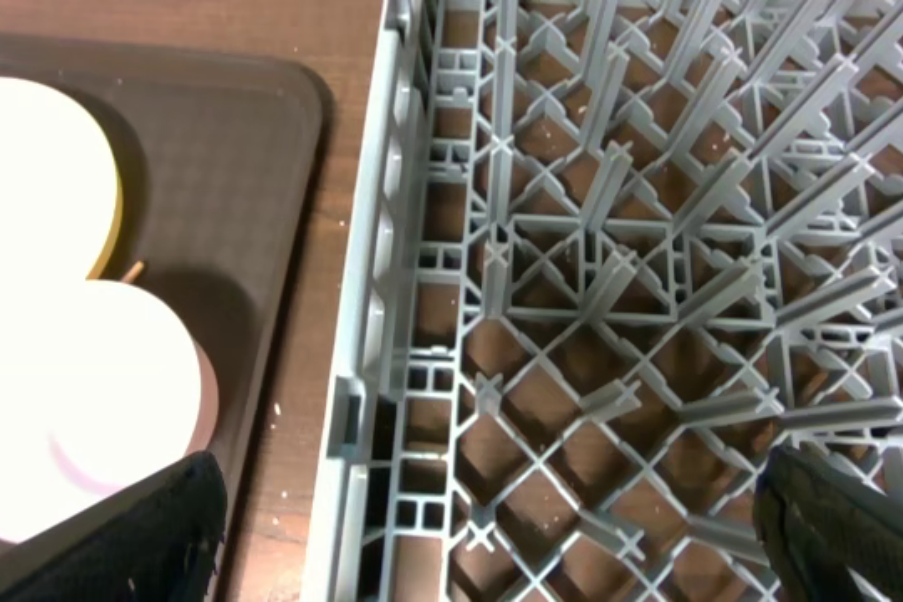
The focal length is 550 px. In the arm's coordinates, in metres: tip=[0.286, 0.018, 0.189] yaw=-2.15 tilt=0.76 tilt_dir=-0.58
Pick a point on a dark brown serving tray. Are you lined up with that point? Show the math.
Dark brown serving tray: at (209, 117)
Going straight down, the gripper lands at: (484, 490)
Gap right in the image ≈ -0.177 m
Gap up in the image ≈ 0.225 m
Image right, in the arm's axes = (cos(yaw), sin(yaw)) = (cos(-2.15), sin(-2.15)) = (-0.547, -0.837)
Image up, in the arm's axes = (-sin(yaw), cos(yaw)) = (0.837, -0.547)
Move = gap right × image right + gap up × image up = -0.177 × (-0.547, -0.837) + 0.225 × (0.837, -0.547) = (0.285, 0.025) m
New position = tip + move = (0.286, 0.018) + (0.285, 0.025) = (0.571, 0.043) m
Distance to move = √(0.285² + 0.025²) = 0.286 m
Lined up (within 0.02 m)? 0.286 ≥ 0.02, so no
